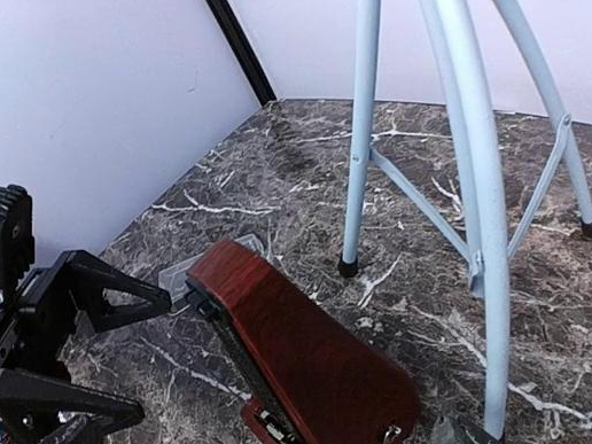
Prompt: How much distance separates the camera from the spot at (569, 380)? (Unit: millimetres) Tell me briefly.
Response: The range from the camera to the spot at (569, 380) is 230 millimetres.

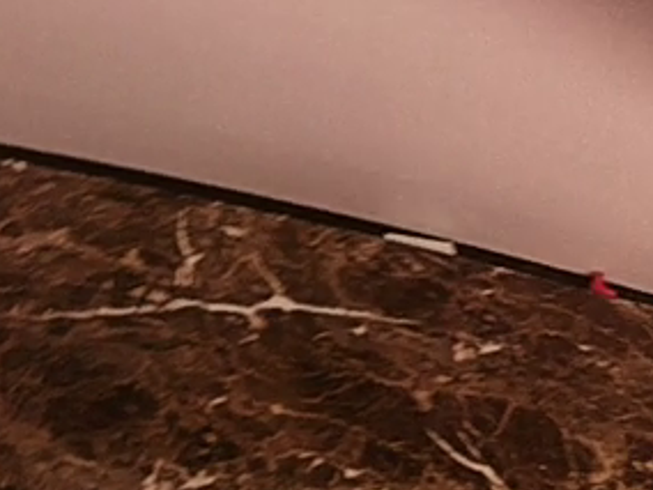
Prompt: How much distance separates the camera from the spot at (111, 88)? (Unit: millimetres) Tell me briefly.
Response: The range from the camera to the spot at (111, 88) is 545 millimetres.

